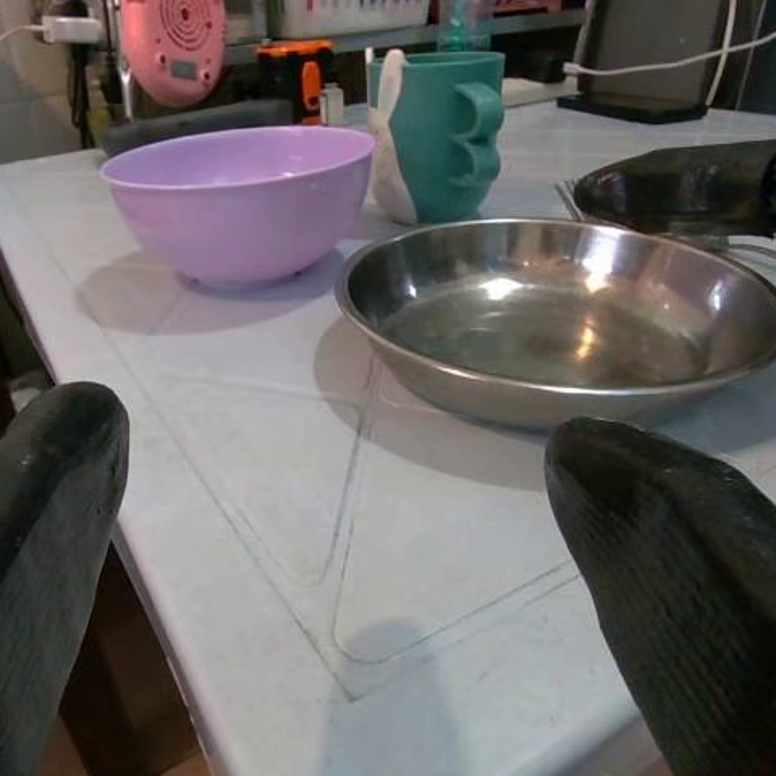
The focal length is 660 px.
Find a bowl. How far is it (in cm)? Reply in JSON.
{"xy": [236, 206], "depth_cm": 29.8}
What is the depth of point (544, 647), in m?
0.151
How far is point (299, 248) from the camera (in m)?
0.318
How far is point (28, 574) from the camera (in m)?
0.064
